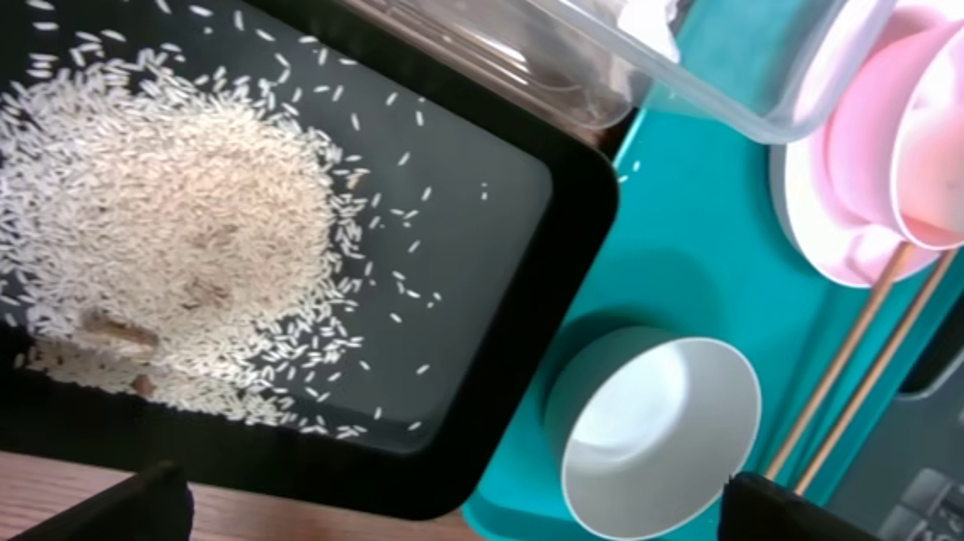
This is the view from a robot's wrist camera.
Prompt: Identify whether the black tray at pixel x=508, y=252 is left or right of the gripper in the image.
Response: Right.

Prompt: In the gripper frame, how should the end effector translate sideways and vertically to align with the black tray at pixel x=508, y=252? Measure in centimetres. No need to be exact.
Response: 3 cm right / 3 cm down.

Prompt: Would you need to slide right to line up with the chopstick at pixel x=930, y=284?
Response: Yes.

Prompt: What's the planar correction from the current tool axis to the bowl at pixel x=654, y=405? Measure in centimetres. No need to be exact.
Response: 12 cm right / 13 cm down.

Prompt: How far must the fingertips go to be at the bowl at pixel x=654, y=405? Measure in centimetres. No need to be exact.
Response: Roughly 27 cm.

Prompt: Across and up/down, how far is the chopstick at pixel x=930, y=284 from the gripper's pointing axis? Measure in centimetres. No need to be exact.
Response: 32 cm right / 8 cm down.

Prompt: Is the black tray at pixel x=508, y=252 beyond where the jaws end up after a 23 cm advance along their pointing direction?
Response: No.

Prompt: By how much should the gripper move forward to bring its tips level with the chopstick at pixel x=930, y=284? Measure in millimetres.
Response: Roughly 266 mm.

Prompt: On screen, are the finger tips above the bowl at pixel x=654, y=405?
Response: No.

